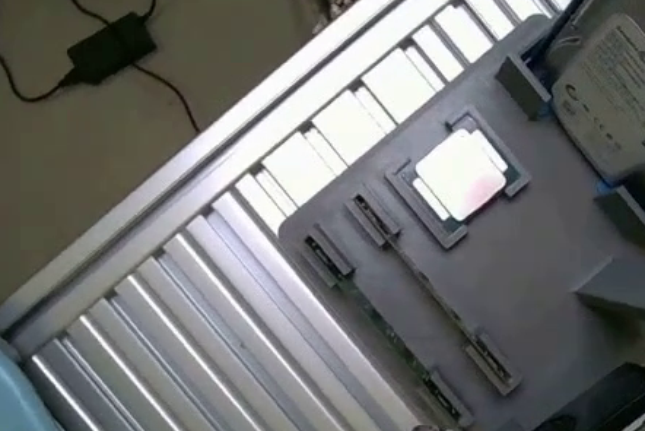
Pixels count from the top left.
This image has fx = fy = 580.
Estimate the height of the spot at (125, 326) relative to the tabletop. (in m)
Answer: 0.000
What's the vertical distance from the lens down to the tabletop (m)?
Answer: 0.349
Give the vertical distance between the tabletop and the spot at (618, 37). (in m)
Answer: 0.110
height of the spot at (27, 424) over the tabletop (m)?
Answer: 0.049
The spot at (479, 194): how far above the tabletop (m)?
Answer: 0.016
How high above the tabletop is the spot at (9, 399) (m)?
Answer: 0.050
